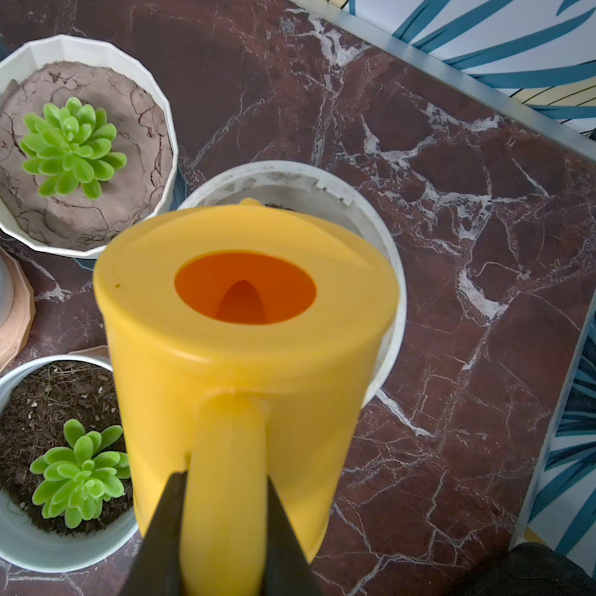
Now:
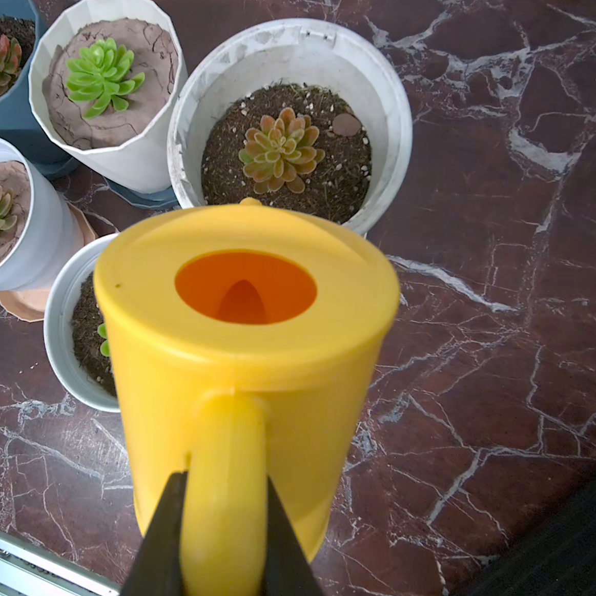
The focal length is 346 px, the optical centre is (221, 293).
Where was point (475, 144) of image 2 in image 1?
[431, 277]
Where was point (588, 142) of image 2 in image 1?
[515, 297]
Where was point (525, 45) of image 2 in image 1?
[488, 192]
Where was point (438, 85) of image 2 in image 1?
[412, 209]
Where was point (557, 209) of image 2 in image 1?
[481, 352]
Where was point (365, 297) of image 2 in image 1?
moved
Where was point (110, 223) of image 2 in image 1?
[50, 276]
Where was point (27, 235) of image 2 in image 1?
out of view
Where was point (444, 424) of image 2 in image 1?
[359, 531]
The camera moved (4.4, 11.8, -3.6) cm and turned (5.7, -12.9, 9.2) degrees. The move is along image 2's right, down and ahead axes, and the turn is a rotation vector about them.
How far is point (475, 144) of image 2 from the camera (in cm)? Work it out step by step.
Same point in image 1: (431, 277)
Lens distortion: small, but non-square pixels can throw off triangulation
Depth ≈ 35.6 cm
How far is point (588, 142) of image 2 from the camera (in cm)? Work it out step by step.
Same point in image 1: (515, 297)
Lens distortion: small, but non-square pixels can throw off triangulation
Depth ≈ 34.0 cm
